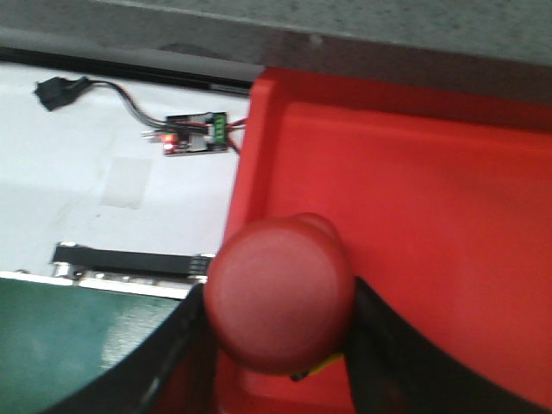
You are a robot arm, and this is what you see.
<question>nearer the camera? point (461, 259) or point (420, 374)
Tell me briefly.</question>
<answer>Point (420, 374).</answer>
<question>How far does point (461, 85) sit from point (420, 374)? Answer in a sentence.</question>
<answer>It comes to 25.6 centimeters.</answer>
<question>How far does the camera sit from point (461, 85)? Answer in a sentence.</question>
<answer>The depth is 28.2 centimeters.</answer>
